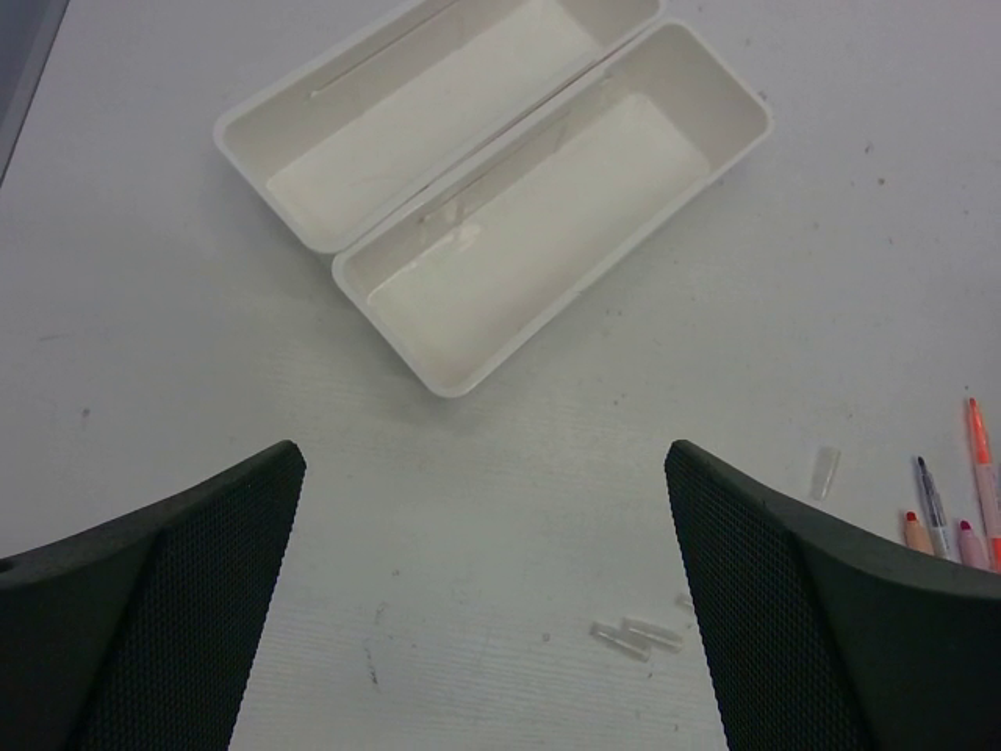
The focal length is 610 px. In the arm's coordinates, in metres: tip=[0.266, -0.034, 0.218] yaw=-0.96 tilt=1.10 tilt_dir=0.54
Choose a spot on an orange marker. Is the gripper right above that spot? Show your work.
Orange marker: pixel (978, 431)
Where the gripper would land: (440, 513)
Gap right in the image ≈ 0.361 m
Gap up in the image ≈ 0.056 m
Image right, in the arm's axes = (cos(yaw), sin(yaw)) = (cos(-0.96), sin(-0.96)) = (0.574, -0.819)
Image up, in the arm's axes = (-sin(yaw), cos(yaw)) = (0.819, 0.574)
Move = gap right · image right + gap up · image up = 0.361 · (0.574, -0.819) + 0.056 · (0.819, 0.574) = (0.253, -0.264) m
New position = tip + move = (0.266, -0.034) + (0.253, -0.264) = (0.519, -0.298) m
Distance to move = √(0.253² + (-0.264)²) = 0.366 m
Lined up (within 0.02 m)? 0.366 ≥ 0.02, so no
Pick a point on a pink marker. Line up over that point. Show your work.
Pink marker: pixel (972, 548)
Where the gripper would land: (440, 513)
Gap right in the image ≈ 0.340 m
Gap up in the image ≈ -0.021 m
Image right, in the arm's axes = (cos(yaw), sin(yaw)) = (cos(-0.96), sin(-0.96)) = (0.574, -0.819)
Image up, in the arm's axes = (-sin(yaw), cos(yaw)) = (0.819, 0.574)
Move = gap right · image right + gap up · image up = 0.340 · (0.574, -0.819) + (-0.021) · (0.819, 0.574) = (0.178, -0.291) m
New position = tip + move = (0.266, -0.034) + (0.178, -0.291) = (0.444, -0.325) m
Distance to move = √(0.178² + (-0.291)²) = 0.341 m
Lined up already (within 0.02 m)? 0.341 ≥ 0.02, so no
